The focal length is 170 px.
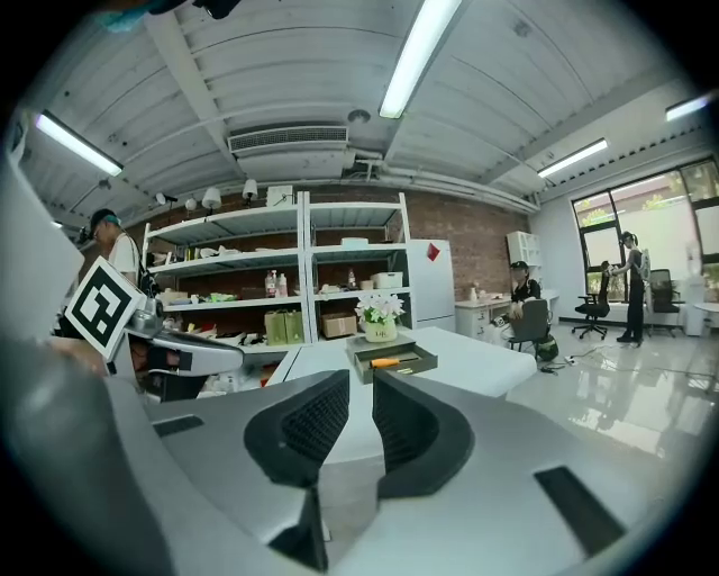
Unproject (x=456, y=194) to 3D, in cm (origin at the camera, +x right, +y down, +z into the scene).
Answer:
(155.6, -154.0, 234.6)

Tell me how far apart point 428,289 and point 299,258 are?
1.293 m

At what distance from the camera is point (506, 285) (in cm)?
268.3

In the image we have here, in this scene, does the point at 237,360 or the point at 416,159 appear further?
the point at 416,159

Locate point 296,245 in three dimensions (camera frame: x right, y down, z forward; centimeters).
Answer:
(-80.7, -53.1, 199.8)

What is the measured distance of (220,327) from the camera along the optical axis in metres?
1.787

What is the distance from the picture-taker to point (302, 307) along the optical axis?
1.398 m

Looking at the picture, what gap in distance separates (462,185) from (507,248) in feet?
5.410

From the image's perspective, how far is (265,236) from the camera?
192.2 centimetres

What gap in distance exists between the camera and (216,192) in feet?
4.314

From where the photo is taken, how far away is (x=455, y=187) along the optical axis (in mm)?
2183

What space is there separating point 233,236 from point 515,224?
5126mm

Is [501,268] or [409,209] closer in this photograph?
[409,209]

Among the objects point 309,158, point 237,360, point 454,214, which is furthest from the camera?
point 454,214

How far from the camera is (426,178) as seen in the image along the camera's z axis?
208.8 centimetres

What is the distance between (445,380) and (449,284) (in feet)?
5.129

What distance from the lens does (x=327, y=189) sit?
2105 mm

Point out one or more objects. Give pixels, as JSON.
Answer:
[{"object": "screwdriver", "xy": [387, 363]}]
